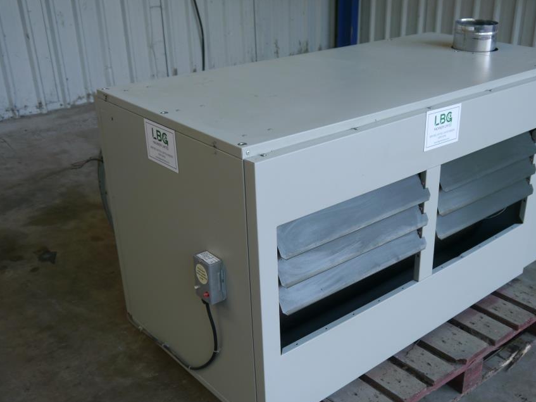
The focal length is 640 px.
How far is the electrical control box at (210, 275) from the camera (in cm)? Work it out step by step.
Opposite edges: (208, 251), (210, 305)
Actual size: about 13.2 cm
Size in the image = sqrt((210 - 208)^2 + (305 - 251)^2) = 54 px
Distance from the camera = focal length * actual size / size in the image = 640 * 13.2 / 54 = 156.4 cm
